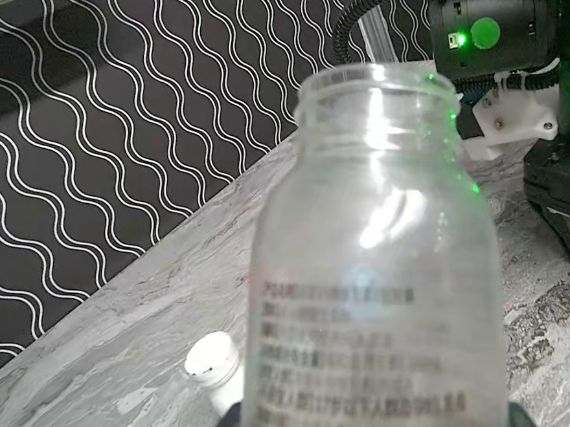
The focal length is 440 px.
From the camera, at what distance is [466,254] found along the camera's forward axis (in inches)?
2.75

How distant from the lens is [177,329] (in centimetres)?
47.7

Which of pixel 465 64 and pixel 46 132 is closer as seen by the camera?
pixel 465 64

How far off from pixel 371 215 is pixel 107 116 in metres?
0.632

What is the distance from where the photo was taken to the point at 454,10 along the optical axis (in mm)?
201

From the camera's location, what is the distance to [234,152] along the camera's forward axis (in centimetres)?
74.2

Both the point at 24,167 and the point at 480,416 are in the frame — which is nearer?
the point at 480,416

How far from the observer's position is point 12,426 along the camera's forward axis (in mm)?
485

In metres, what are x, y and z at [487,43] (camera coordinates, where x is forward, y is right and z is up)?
(0.202, 0.104, 0.082)

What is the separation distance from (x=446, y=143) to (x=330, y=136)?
0.071 ft

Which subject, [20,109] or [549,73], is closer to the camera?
[549,73]

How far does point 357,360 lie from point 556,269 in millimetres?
304

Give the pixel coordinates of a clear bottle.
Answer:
(369, 283)

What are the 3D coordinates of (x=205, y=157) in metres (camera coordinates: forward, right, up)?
(0.719, -0.115, 0.086)

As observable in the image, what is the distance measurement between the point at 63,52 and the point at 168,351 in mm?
382

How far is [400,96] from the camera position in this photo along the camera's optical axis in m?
0.075

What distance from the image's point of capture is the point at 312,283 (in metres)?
0.071

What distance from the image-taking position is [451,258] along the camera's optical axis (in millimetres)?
69
